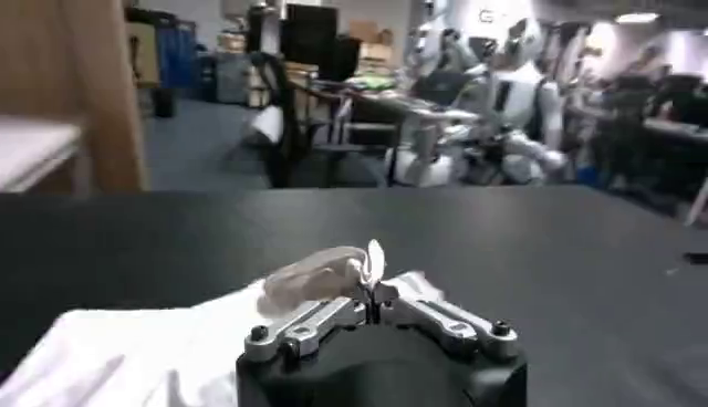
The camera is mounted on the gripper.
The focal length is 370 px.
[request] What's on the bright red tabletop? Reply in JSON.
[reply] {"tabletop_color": "black or dark grey, not red", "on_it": "white fabric"}
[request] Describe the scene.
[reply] A gripper with silver fingers pinches a piece of white fabric over a dark tabletop. Behind it is a blurry, cluttered indoor workspace with desks, a chair and what look like white and grey robots. Lights shine near the ceiling on the right.
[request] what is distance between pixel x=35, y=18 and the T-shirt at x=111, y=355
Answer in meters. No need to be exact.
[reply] 1.27 m
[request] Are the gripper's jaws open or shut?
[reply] Shut, pinching some fabric
